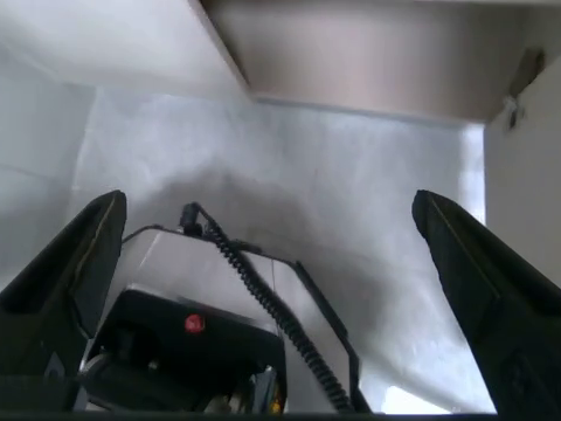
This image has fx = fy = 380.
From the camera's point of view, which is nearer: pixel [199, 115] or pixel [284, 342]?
pixel [284, 342]
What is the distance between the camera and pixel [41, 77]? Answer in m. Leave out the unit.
0.731
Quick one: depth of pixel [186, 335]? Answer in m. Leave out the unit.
0.534
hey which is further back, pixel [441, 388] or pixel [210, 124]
pixel [210, 124]
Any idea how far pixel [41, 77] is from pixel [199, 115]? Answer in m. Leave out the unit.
0.325
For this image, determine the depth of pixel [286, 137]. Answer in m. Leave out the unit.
0.788
